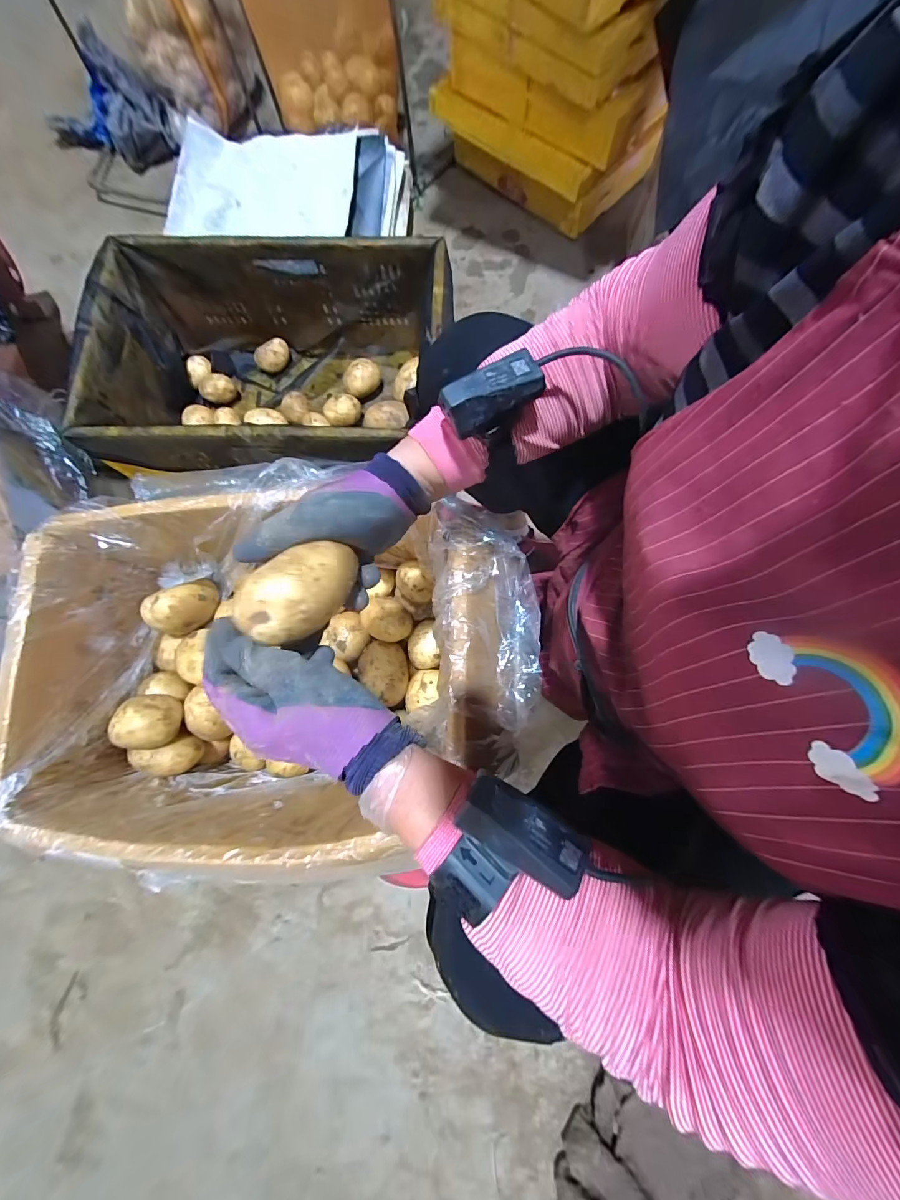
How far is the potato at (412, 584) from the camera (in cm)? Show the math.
Opposite edges: (415, 561), (415, 605)
True span ≈ 6.5 cm
Span in the image = 605 - 561 = 44 px
Focal length ≈ 400 px
Distance from the camera = focal length * true span / span in the image = 400 * 6.5 / 44 = 59.1 cm
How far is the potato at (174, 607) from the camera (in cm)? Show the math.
Opposite edges: (142, 620), (219, 597)
True span ≈ 11.3 cm
Span in the image = sqrt((219 - 142)^2 + (620 - 597)^2) = 80 px
Distance from the camera = focal length * true span / span in the image = 400 * 11.3 / 80 = 56.5 cm
